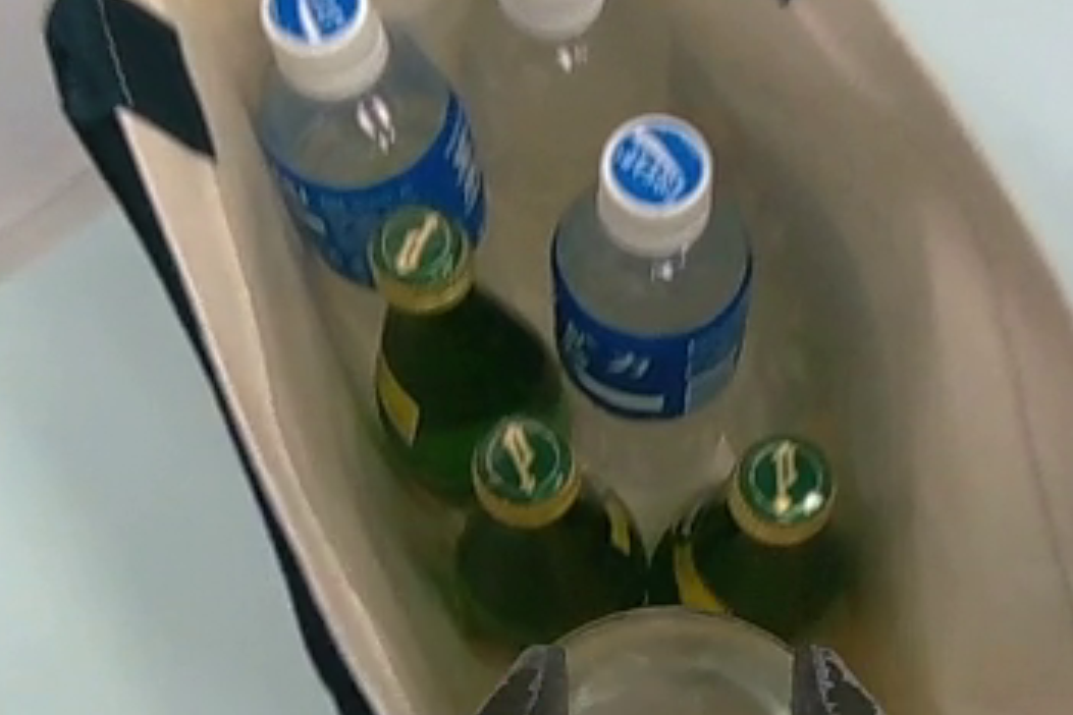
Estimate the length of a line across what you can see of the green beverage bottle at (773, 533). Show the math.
Physical size ≈ 4.7 cm
Opposite edges: (691, 511), (842, 552)
Size in pixels = √((842 - 691)² + (552 - 511)²) = 156 px
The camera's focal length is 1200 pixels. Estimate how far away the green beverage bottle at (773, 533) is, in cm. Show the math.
Distance from the camera = focal length · physical size / size in pixels = 1200 · 4.7 / 156 = 36.2 cm
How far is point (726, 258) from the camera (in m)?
0.349
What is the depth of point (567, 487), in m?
0.315
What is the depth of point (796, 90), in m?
0.318
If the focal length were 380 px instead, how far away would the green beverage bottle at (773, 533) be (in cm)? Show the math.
Distance from the camera = focal length · physical size / size in pixels = 380 · 4.7 / 156 = 11.4 cm
